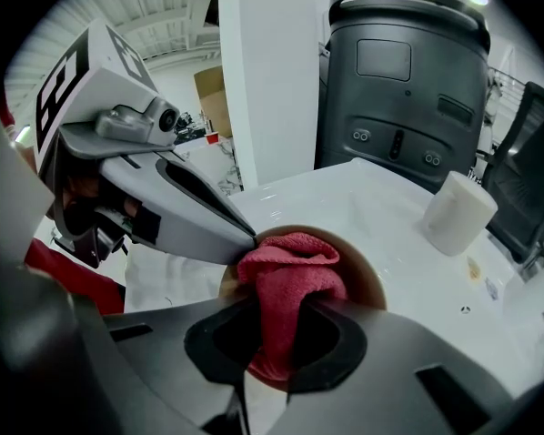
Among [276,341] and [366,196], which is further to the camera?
[366,196]

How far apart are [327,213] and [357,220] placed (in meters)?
0.05

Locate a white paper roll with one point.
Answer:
(458, 212)

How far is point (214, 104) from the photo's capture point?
1.07 m

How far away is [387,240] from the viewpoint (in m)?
0.15

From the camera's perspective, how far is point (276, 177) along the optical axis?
0.47 meters

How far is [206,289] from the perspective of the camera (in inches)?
5.19

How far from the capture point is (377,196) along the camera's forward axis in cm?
20.8

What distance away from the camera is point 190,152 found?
21.58 inches

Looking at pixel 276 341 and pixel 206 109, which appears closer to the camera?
pixel 276 341

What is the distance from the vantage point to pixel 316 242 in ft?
0.32

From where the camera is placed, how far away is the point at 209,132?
65.8cm

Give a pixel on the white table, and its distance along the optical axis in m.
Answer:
(369,197), 0.208 m

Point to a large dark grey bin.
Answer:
(405, 81)

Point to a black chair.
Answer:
(529,162)

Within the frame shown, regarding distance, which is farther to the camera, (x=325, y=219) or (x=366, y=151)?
(x=366, y=151)

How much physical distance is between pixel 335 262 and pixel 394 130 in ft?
1.53

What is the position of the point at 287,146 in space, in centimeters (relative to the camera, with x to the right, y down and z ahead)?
(4.7, -23.3, 41.8)

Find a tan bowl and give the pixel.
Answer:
[367, 279]

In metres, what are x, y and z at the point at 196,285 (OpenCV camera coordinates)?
(-0.085, 0.075, 0.134)

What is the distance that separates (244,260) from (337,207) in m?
0.17

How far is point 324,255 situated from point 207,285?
12.6cm

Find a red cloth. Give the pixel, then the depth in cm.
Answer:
(286, 275), 8.5 cm
